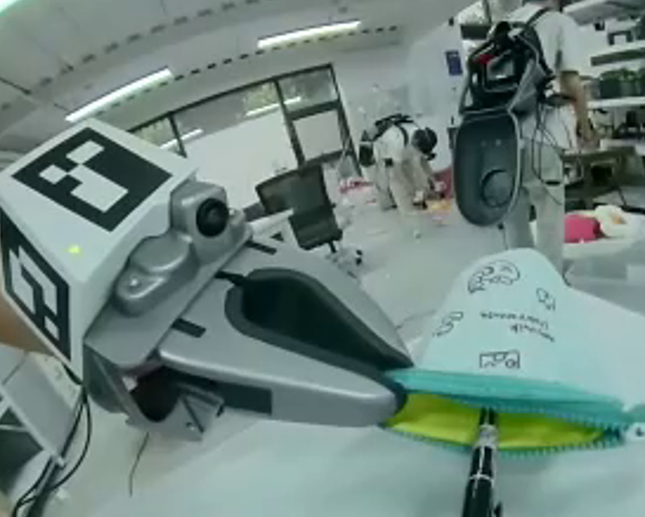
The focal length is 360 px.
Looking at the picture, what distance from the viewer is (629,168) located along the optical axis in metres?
2.809

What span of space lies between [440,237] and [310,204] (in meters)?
1.400

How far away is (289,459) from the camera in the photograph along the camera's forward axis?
0.254 m

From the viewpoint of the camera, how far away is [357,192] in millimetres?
6458

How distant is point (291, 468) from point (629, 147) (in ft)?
10.428

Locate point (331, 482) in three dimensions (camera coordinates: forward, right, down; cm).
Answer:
(21.6, -0.3, 14.6)

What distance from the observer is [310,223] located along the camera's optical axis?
2.934 m

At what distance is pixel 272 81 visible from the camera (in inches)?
249.41

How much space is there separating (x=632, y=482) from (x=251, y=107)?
6935 mm

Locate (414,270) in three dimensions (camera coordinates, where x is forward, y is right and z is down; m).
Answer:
(2.922, 0.731, 0.079)

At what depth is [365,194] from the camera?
249.54 inches

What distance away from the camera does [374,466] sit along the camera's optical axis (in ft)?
0.700

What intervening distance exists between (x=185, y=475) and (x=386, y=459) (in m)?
0.184

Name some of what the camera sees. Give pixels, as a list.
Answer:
- pen [473, 511]

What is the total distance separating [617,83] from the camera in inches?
89.90
